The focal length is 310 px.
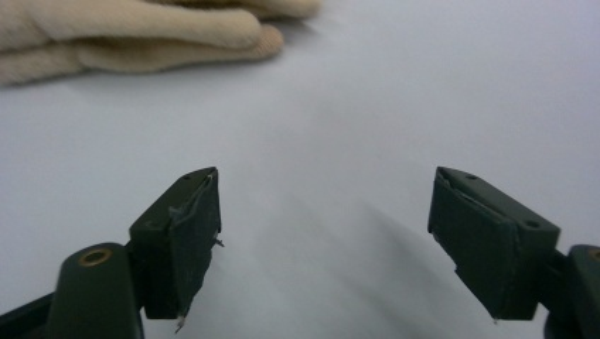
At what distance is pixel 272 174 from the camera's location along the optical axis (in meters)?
0.141

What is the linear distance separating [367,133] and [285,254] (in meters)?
0.071

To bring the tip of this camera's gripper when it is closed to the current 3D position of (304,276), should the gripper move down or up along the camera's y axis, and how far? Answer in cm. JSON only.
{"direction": "down", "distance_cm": 3.4}

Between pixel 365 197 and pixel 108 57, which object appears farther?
pixel 108 57

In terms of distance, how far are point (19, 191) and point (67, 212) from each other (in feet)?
0.096

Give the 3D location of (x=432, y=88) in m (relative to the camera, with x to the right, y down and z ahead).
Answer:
(0.073, -0.044, 0.168)

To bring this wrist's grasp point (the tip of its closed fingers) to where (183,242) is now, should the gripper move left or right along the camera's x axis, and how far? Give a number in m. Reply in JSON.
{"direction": "left", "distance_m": 0.035}

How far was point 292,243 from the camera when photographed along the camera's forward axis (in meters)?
0.124

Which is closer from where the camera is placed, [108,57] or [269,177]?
[269,177]

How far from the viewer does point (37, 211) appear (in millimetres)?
134

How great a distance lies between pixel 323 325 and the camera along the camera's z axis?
0.108 metres

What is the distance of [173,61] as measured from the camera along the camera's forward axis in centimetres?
17.6

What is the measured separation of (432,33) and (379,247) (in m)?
0.148

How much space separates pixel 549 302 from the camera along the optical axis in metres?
0.065

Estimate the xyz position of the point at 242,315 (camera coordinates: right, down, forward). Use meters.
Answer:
(-0.020, 0.053, 0.110)

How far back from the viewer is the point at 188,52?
0.174 meters

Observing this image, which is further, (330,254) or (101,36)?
(101,36)

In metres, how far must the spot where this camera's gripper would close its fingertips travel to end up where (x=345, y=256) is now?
0.031

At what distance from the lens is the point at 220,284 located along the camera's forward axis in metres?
0.116

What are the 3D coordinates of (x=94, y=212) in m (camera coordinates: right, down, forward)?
(-0.089, 0.019, 0.132)

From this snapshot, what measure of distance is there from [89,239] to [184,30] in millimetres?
108

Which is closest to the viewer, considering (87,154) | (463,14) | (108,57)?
(87,154)

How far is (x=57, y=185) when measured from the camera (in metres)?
0.140

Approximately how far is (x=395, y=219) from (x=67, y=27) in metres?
0.180

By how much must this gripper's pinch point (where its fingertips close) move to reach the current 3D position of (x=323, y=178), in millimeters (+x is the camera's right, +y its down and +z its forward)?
(2, -2, 27)

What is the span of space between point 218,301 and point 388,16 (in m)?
0.199

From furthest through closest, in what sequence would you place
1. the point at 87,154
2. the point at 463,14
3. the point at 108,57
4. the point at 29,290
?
the point at 463,14 → the point at 108,57 → the point at 87,154 → the point at 29,290
